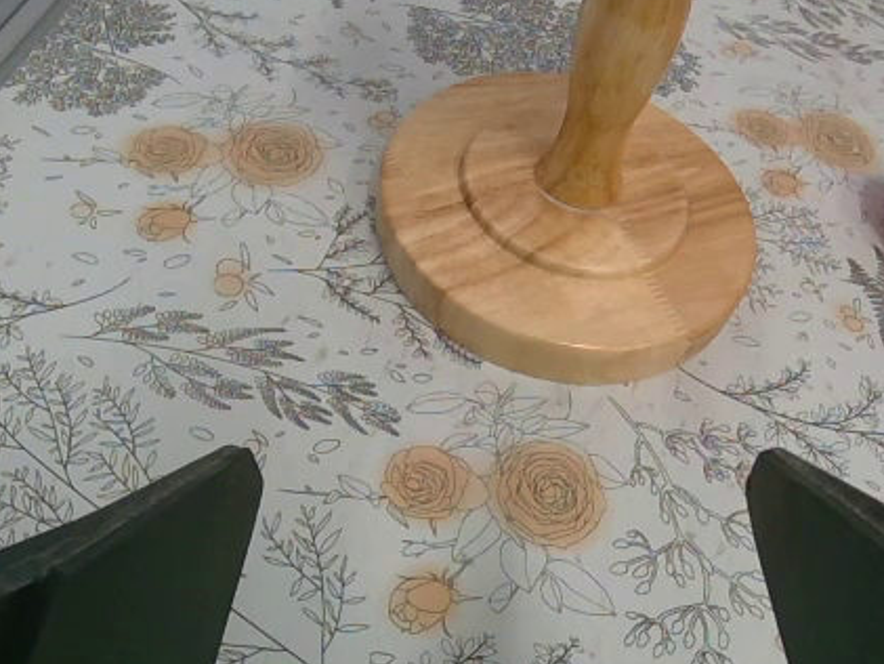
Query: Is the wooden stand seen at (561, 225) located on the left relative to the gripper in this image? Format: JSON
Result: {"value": false}
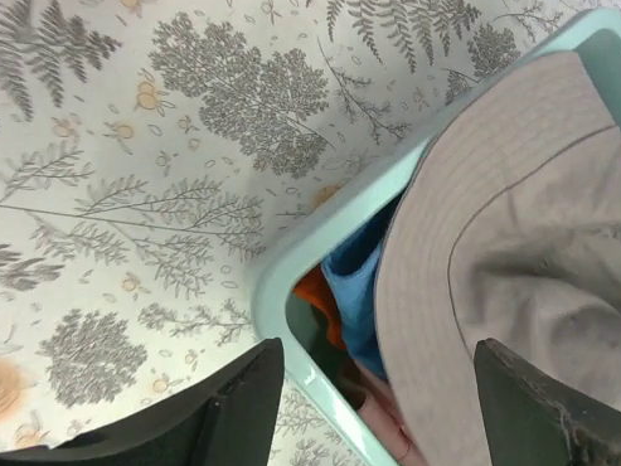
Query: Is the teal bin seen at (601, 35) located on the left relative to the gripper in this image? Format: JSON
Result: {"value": false}
